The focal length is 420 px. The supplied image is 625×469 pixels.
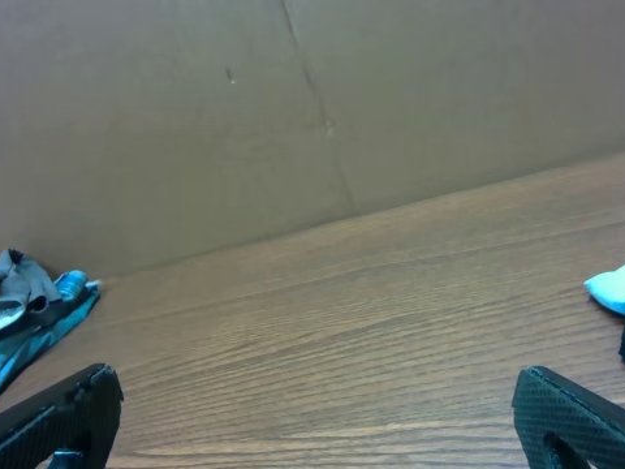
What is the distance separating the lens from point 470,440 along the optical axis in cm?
27.5

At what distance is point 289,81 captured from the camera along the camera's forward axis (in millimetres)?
575

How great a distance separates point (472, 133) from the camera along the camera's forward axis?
582 mm

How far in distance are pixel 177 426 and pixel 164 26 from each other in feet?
1.60

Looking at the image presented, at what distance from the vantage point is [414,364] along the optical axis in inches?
13.79

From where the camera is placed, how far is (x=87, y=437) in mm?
83

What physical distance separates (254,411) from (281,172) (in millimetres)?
371

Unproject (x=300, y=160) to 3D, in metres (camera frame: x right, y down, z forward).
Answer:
(-0.018, -0.109, 0.628)

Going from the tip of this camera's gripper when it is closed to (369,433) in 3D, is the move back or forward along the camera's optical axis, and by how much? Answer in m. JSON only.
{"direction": "forward", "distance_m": 0.212}

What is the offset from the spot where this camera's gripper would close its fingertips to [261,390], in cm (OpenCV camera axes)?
(-4.7, 10.6, 28.7)

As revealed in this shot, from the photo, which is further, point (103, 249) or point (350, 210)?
point (103, 249)

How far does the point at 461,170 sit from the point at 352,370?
36.9cm

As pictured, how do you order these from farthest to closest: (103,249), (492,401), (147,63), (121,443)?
(103,249), (147,63), (121,443), (492,401)

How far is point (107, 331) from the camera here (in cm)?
58.9

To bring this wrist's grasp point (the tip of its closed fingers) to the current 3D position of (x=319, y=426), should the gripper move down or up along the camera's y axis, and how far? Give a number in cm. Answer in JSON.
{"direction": "down", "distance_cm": 11.4}

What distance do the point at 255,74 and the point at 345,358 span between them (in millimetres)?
397

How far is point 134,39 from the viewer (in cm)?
56.8

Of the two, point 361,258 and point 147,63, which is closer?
point 361,258

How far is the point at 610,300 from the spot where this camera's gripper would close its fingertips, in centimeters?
32.2

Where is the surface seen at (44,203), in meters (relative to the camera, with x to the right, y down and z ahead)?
(-0.452, -0.052, 0.713)

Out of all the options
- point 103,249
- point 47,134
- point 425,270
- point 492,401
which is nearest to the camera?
point 492,401

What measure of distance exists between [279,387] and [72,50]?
1.760 feet

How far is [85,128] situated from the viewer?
0.64 m

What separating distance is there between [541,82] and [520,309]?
336mm

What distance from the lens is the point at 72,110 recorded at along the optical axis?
62.6cm

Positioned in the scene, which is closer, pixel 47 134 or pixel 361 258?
pixel 361 258

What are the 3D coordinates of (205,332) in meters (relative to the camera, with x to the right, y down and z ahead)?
(-0.126, 0.116, 0.499)
